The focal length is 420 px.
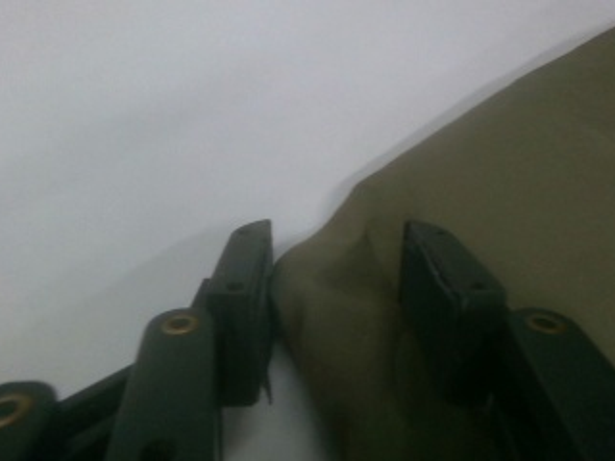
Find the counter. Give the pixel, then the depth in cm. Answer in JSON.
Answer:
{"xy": [83, 145], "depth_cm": 12.3}

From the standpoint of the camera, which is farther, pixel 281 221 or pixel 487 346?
pixel 281 221

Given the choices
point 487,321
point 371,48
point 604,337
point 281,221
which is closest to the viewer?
point 487,321

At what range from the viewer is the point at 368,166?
138 millimetres

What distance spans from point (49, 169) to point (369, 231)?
92mm

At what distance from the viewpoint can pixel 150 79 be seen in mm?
140

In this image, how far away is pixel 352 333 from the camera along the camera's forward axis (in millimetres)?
87

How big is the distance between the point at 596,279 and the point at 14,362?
139 millimetres

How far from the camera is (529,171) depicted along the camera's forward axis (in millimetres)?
128

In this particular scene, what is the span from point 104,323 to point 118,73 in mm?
87

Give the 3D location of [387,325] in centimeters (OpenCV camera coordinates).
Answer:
(1.7, 2.1, 9.1)

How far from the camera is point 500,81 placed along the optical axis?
171 millimetres

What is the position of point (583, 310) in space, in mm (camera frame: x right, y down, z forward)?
(65, 19, 99)

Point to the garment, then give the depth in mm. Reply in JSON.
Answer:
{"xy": [514, 193], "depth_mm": 121}

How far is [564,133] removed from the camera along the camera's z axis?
0.468 ft

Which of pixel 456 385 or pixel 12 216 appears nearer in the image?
pixel 456 385

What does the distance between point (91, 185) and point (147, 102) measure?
35 mm

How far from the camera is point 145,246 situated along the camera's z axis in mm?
111

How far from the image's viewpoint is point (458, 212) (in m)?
0.11
